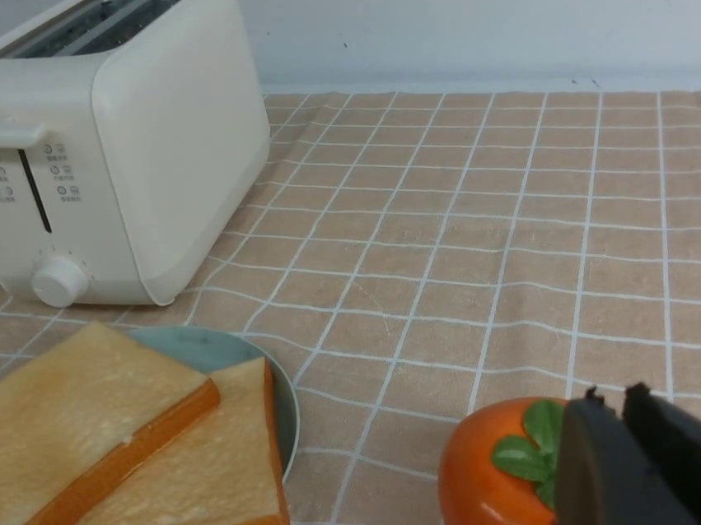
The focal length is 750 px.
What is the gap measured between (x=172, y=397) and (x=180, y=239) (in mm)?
140

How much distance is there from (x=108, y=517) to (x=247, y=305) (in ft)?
0.63

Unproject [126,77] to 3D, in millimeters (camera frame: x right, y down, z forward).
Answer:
(-125, -103, 413)

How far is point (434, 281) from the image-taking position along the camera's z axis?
1.612 ft

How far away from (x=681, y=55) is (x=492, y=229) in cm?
33.0

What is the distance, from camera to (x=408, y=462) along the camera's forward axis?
367mm

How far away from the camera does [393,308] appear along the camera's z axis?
472 mm

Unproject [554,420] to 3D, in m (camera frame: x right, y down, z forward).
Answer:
(0.082, 0.064, 0.304)

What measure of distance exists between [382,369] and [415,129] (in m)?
0.33

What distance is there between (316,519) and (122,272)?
0.20 metres

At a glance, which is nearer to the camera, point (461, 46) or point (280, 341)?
point (280, 341)

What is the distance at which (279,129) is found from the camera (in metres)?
0.74

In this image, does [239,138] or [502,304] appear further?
[239,138]

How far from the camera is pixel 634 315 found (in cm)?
44.0

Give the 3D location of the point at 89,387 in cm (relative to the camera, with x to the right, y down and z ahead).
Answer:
(-13.4, 6.4, 37.7)

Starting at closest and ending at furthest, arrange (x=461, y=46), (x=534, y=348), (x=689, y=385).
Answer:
(x=689, y=385)
(x=534, y=348)
(x=461, y=46)

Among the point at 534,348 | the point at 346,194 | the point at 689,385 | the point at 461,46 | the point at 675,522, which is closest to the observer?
the point at 675,522

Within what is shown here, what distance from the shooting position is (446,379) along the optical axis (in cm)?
41.4

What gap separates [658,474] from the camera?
9.1 centimetres

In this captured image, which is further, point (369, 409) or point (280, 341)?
point (280, 341)

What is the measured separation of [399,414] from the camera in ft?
1.29

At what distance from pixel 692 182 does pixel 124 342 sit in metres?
0.41

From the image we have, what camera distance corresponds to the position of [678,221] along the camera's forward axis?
0.52 meters
